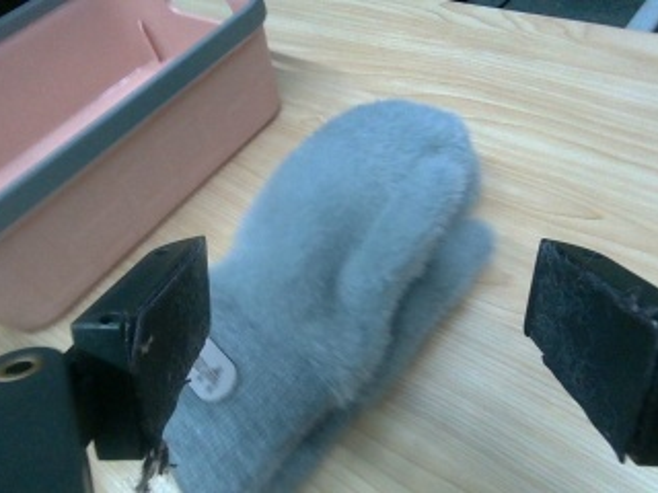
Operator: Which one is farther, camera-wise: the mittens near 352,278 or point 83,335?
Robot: The mittens near 352,278
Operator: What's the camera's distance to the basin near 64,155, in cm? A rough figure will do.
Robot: Around 22cm
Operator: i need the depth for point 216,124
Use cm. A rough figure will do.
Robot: Around 30cm
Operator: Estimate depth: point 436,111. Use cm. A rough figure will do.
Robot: Around 24cm
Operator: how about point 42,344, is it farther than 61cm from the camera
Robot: No
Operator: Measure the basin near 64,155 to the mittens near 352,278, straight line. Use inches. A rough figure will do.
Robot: Around 6in
